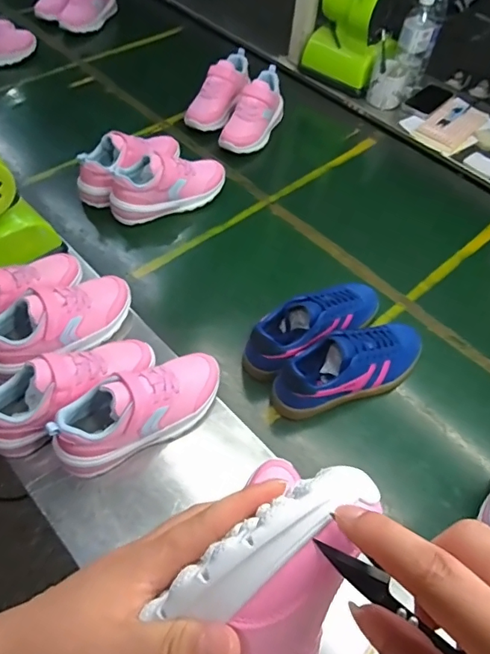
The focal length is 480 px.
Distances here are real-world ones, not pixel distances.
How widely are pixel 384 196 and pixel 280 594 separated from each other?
1041 mm

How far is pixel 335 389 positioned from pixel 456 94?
89.2 cm

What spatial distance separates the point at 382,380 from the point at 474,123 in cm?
74.4

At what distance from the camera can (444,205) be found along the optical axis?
1041 mm

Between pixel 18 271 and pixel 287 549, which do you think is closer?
pixel 287 549

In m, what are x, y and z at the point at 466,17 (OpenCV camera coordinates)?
(0.805, -1.128, 1.734)

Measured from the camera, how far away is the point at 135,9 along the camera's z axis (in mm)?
1363

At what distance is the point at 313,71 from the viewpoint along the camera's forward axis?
1.188 metres

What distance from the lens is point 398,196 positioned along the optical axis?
1086mm

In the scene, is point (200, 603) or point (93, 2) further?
point (93, 2)

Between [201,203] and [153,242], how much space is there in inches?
4.95

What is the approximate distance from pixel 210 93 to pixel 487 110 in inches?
26.02

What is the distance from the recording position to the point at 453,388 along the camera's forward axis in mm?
788

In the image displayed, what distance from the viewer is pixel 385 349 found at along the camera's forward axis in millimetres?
710

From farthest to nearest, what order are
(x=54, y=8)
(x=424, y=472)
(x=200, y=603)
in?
(x=54, y=8) → (x=424, y=472) → (x=200, y=603)

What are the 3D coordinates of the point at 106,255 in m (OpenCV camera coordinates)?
(-0.244, -0.126, 0.841)

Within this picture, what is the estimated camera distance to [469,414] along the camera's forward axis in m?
0.770

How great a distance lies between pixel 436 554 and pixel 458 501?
0.557 m

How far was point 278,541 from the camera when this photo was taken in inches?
7.45

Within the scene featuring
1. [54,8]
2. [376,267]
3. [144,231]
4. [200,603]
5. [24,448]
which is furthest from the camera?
[54,8]

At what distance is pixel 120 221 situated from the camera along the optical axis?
0.898m

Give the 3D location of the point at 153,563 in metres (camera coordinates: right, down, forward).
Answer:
(-0.041, 0.105, 0.212)

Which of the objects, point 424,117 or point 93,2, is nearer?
point 424,117
